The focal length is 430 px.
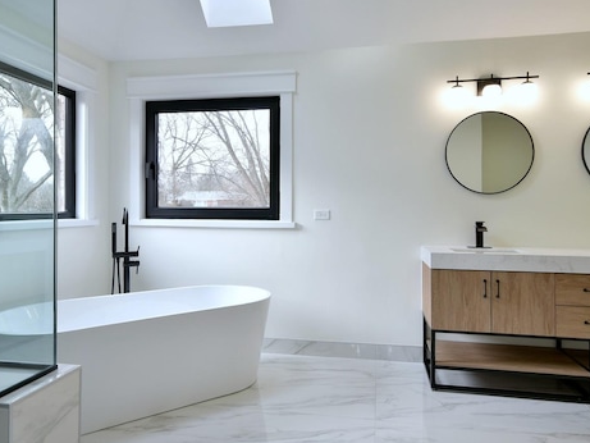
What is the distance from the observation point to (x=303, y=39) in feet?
10.5

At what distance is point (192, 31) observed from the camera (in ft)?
10.6

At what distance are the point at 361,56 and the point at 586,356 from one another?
2.50 meters

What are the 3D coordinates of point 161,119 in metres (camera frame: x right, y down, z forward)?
(-1.13, -0.87, 3.65)

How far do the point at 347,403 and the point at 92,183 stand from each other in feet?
8.27

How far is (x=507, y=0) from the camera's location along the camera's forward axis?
2.77 metres

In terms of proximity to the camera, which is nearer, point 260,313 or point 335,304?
point 260,313

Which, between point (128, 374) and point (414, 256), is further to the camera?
point (414, 256)

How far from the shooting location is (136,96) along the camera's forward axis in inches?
140

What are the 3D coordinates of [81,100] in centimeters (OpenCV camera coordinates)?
(-168, -95, 337)

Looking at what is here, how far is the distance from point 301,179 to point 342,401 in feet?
5.34

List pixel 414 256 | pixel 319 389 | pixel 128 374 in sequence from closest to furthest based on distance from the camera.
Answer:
1. pixel 128 374
2. pixel 319 389
3. pixel 414 256

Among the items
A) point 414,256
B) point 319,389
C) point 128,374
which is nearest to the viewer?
point 128,374

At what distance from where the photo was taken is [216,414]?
228cm

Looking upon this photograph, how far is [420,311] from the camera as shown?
10.6ft

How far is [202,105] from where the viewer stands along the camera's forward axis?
355 cm

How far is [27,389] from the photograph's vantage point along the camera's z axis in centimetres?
116

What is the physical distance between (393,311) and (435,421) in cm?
108

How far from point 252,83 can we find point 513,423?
278cm

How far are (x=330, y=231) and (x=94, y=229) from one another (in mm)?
1911

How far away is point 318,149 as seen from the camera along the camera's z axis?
3333 mm

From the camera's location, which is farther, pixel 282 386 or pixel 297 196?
pixel 297 196

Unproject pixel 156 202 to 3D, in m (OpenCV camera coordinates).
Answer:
(-1.17, -0.16, 3.67)
